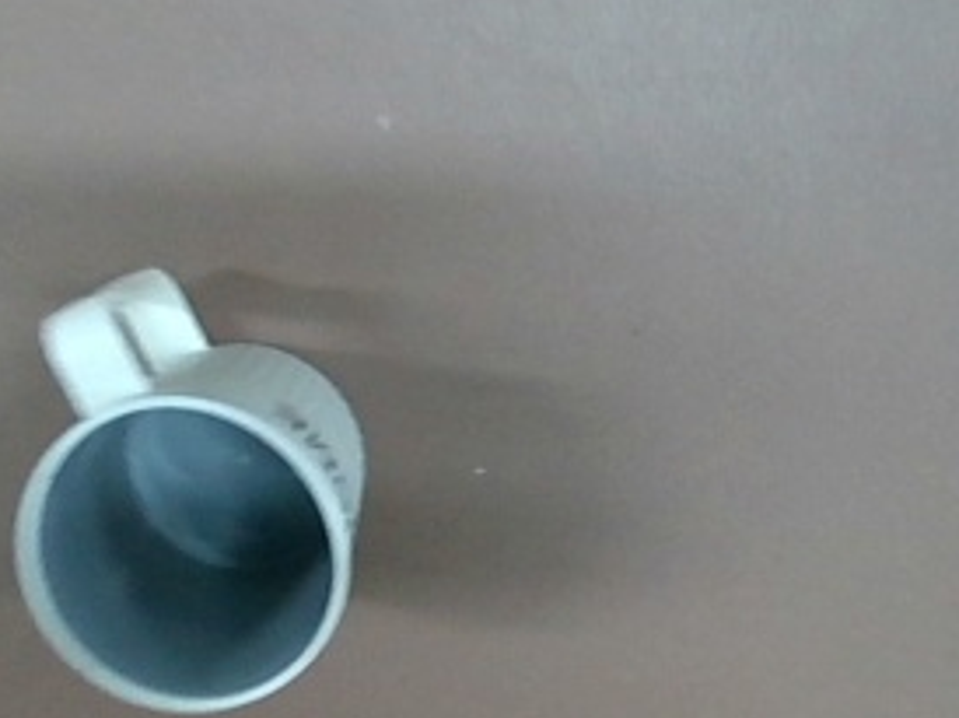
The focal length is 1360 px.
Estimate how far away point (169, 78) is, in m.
0.395
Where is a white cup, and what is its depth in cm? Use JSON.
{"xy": [190, 513], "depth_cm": 43.2}
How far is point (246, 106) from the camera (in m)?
0.397
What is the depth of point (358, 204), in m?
0.405
